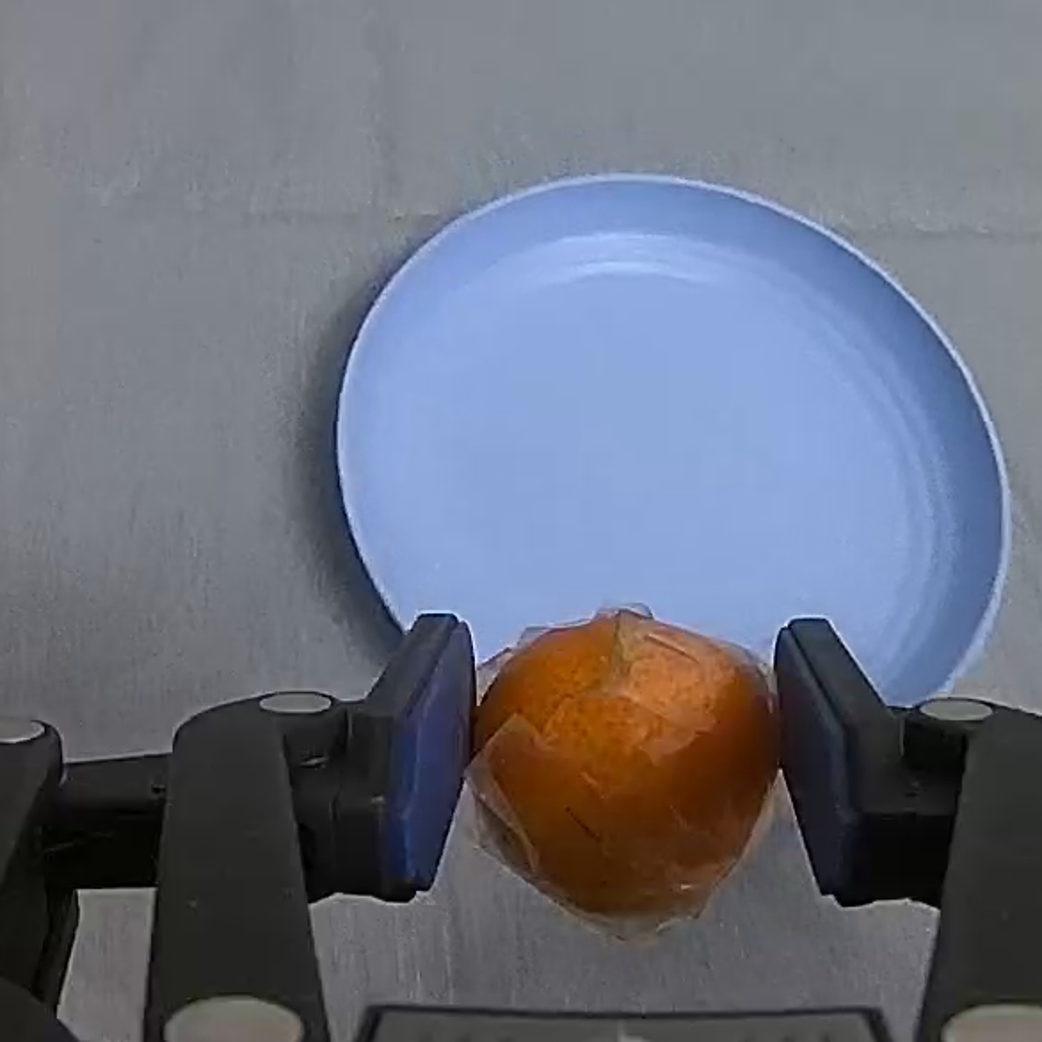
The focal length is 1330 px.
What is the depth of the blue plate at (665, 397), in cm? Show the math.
True size ~ 20.0 cm
Edge pixels: (343, 389), (1003, 466)
Size in pixels = sqrt((1003 - 343)**2 + (466 - 389)**2) = 664 px
Distance = focal length * true size / size in pixels = 1330 * 20.0 / 664 = 40.1 cm
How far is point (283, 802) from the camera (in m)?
0.084
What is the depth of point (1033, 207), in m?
0.496
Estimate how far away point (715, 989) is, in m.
0.315
